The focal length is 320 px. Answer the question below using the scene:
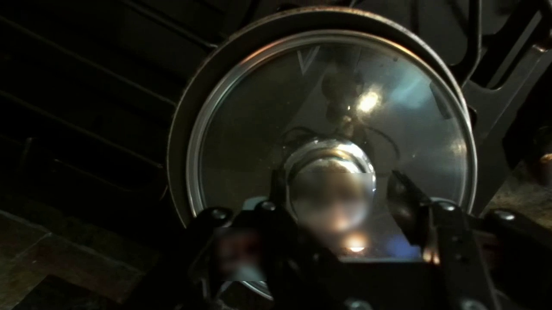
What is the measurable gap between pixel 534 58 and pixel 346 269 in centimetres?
28.2

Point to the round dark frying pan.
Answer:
[319, 21]

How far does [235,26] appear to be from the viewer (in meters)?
0.249

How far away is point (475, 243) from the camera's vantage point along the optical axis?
95 millimetres

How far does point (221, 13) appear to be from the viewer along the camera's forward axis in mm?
254

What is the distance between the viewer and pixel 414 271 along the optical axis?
9.1 centimetres

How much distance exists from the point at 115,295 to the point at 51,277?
0.056 metres

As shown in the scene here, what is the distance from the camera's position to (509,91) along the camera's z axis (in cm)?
26.5

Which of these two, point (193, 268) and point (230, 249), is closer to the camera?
point (193, 268)

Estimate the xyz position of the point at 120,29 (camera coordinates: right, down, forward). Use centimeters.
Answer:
(-15.0, -12.1, 30.0)

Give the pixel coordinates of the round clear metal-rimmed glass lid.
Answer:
[328, 122]

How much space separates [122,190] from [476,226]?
27.2cm

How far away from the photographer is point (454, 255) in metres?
0.088

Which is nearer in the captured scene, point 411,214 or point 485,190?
point 411,214

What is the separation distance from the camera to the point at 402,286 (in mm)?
85

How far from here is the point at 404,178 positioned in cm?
15.2

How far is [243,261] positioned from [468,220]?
8.8cm

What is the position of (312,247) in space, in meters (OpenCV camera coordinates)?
(0.010, 0.026, 0.092)

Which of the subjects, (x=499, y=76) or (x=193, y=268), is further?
(x=499, y=76)
